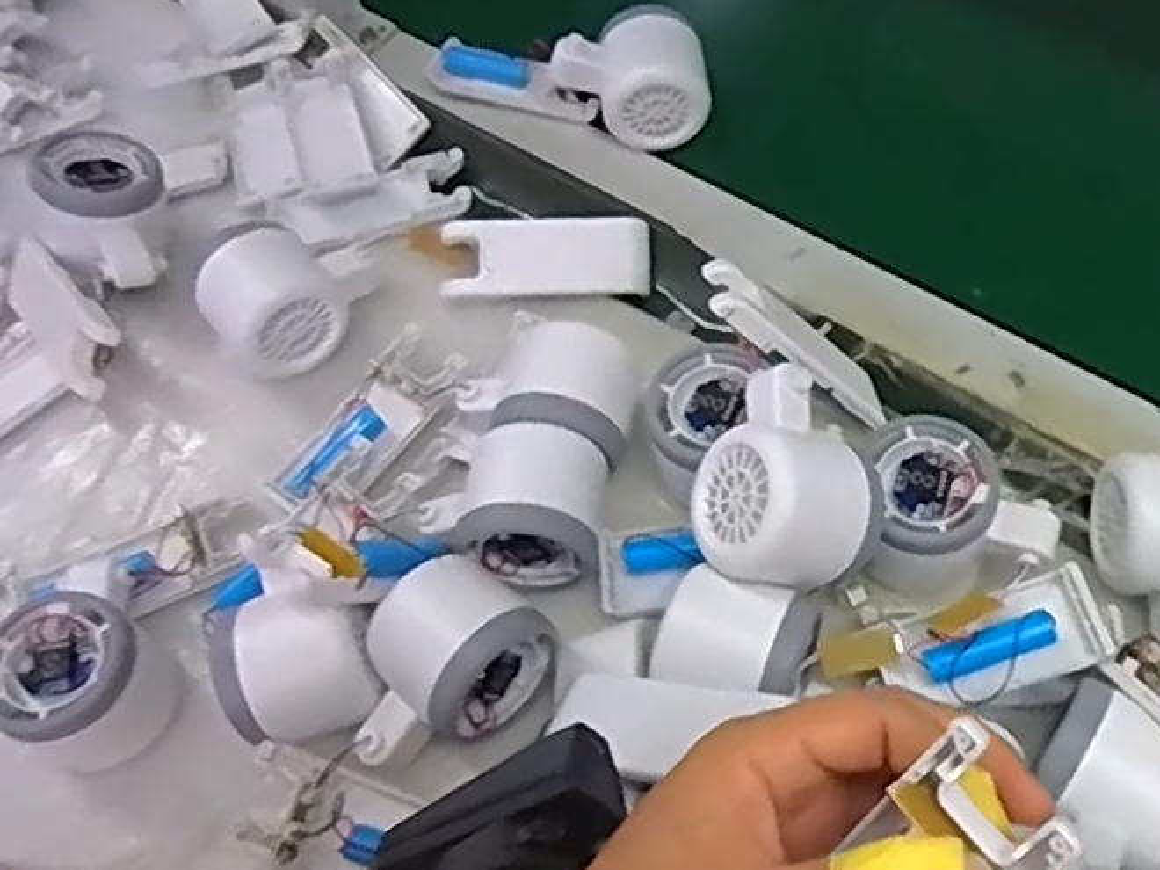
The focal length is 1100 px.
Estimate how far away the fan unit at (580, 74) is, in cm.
60.9
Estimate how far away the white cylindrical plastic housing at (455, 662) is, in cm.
42.3
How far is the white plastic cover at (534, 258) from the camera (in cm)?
55.6
